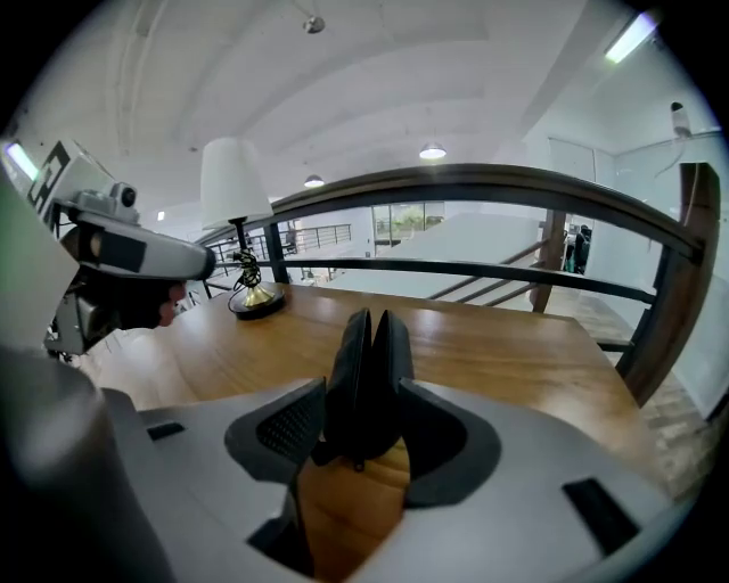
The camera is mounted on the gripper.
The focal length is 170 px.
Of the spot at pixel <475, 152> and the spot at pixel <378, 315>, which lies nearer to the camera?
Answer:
The spot at pixel <378, 315> is closest.
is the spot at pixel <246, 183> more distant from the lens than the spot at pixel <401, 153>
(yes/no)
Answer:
no
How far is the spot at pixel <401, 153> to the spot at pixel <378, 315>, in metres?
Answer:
My estimate is 5.8 m.
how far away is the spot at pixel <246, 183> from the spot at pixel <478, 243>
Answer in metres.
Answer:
approx 1.8 m
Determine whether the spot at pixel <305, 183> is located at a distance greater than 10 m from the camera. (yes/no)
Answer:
no
